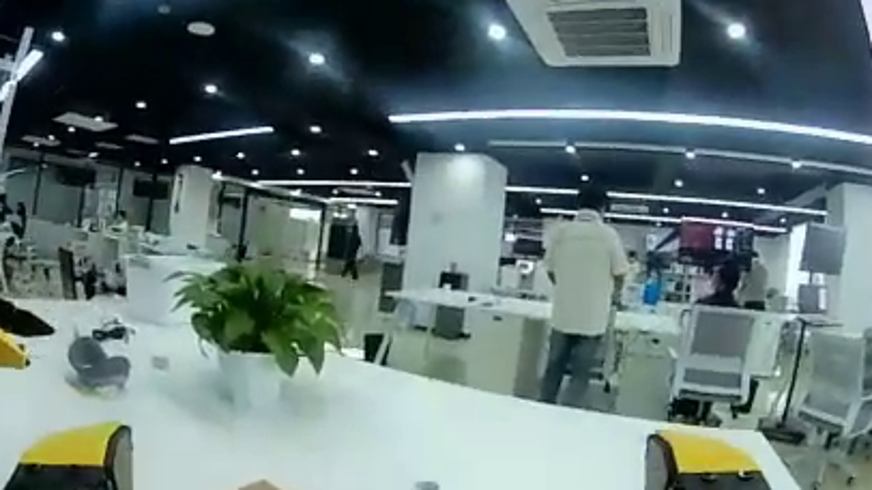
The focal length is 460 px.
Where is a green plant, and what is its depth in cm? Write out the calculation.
Pixel: (252, 308)
Opposite edges: (241, 352), (273, 269)
Apparent size = sqrt((273 - 241)**2 + (352 - 269)**2) = 89 px
Real size ~ 18.5 cm
Depth = focal length * real size / apparent size = 460 * 18.5 / 89 = 95.6 cm
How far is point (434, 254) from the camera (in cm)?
588.6
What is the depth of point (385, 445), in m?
0.777
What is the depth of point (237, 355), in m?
0.876
